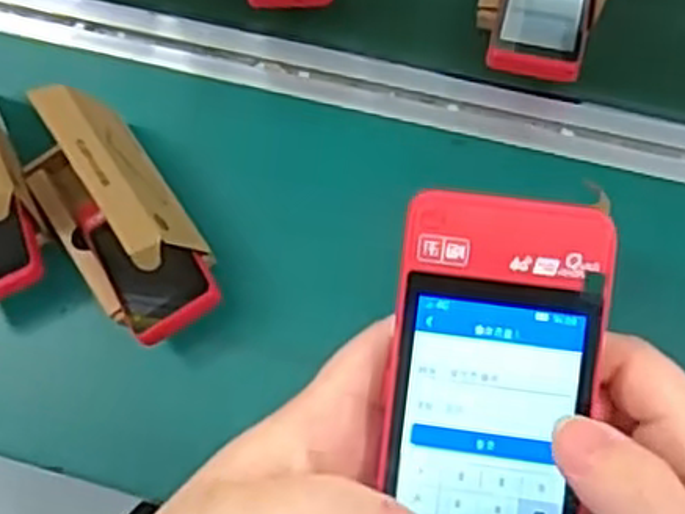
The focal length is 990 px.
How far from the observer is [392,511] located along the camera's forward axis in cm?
28.7

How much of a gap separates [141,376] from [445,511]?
450 mm

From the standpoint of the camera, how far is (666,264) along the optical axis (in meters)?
0.733

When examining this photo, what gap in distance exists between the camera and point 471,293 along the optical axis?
0.987ft

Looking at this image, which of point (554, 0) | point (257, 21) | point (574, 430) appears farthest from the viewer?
point (257, 21)

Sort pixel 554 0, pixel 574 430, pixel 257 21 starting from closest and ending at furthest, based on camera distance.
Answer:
pixel 574 430, pixel 554 0, pixel 257 21

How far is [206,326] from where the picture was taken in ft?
2.395

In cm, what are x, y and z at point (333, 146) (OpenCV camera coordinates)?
(-0.7, -8.5, 75.6)

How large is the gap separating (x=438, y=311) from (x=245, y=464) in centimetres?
7.4

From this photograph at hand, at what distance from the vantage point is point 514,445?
0.303 m

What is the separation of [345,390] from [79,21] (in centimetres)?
56.2

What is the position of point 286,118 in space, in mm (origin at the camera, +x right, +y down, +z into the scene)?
(-44, -107, 759)

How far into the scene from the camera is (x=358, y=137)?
75.6cm

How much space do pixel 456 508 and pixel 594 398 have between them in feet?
0.179

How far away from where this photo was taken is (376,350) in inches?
12.38

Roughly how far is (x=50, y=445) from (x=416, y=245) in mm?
493

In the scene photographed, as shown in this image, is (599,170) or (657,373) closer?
(657,373)

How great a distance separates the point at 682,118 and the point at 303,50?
0.291 m

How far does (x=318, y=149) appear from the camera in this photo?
0.756 m

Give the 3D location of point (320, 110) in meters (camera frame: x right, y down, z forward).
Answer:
(-0.017, -0.113, 0.759)

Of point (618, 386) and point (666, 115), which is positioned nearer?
point (618, 386)

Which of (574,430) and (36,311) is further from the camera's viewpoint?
(36,311)

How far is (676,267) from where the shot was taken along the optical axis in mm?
730
